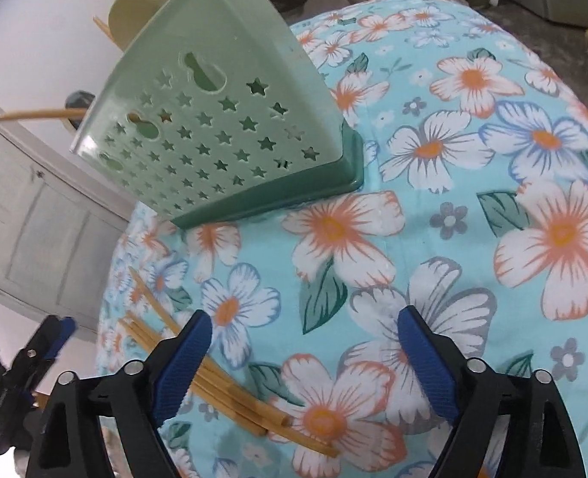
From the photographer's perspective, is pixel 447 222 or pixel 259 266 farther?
pixel 259 266

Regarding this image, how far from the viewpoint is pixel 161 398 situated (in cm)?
6.2

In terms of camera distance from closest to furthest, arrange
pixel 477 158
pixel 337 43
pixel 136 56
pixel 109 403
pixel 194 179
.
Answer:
pixel 109 403 → pixel 136 56 → pixel 477 158 → pixel 194 179 → pixel 337 43

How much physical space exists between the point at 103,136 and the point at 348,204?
0.552 ft

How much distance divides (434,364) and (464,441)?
0.110 feet

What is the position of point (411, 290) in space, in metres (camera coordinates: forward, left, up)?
(0.105, -0.051, -0.022)

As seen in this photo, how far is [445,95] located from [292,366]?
7.33 inches

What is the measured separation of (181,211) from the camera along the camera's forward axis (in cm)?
21.2

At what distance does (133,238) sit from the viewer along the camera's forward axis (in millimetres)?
279

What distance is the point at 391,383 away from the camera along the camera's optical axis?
0.092 m

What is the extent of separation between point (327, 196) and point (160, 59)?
0.387ft

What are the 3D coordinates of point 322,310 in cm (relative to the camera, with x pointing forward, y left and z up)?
(12.5, -1.4, -3.5)

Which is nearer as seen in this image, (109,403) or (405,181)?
(109,403)

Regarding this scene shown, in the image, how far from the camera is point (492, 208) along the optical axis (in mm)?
94

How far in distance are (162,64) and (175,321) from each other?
0.566 ft

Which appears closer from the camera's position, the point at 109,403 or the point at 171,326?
the point at 109,403

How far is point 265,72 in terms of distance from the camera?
0.317ft

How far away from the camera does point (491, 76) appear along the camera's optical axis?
11.4 centimetres

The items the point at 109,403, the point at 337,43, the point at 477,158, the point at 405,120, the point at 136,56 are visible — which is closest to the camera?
the point at 109,403

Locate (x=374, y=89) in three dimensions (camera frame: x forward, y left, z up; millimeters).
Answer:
(174, -61, 116)

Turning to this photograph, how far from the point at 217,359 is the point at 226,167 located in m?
0.120

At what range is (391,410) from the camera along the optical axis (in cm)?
8.5

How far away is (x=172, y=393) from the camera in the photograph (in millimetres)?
70
